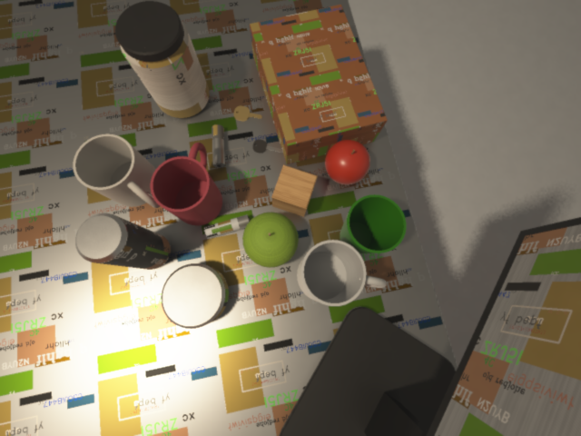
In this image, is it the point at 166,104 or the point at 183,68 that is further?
the point at 166,104

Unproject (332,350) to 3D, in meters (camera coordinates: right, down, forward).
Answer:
(0.058, 0.180, 0.405)

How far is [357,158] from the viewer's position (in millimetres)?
416

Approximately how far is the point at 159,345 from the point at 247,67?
0.46 m

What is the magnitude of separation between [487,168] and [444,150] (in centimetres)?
18.4

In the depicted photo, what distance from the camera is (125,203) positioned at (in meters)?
0.43

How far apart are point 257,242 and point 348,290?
0.442ft

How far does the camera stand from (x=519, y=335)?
0.23 metres

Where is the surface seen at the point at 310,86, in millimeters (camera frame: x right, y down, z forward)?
(28, -191, 432)

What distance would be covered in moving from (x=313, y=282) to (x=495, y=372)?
0.773 feet

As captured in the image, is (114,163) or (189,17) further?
(189,17)

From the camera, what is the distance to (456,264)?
1.10 m

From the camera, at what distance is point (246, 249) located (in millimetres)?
392

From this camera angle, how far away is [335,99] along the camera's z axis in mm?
429

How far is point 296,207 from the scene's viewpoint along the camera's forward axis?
418mm

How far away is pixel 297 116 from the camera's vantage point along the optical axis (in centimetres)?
42.1

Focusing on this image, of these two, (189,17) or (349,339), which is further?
(189,17)

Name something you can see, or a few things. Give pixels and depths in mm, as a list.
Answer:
- mug [187, 188]: 457 mm
- key [263, 146]: 477 mm
- jar [162, 57]: 365 mm
- box [315, 83]: 434 mm
